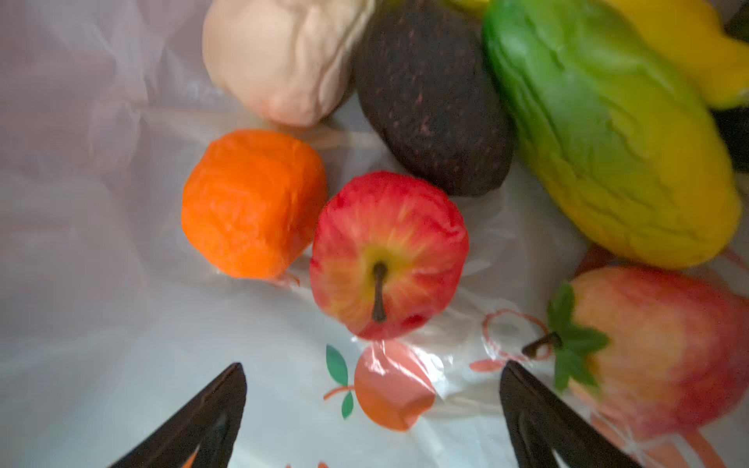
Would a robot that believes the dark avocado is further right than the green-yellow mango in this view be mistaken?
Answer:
Yes.
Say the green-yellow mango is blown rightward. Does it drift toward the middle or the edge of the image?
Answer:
The edge.
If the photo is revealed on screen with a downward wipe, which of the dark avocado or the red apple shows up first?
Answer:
The dark avocado.
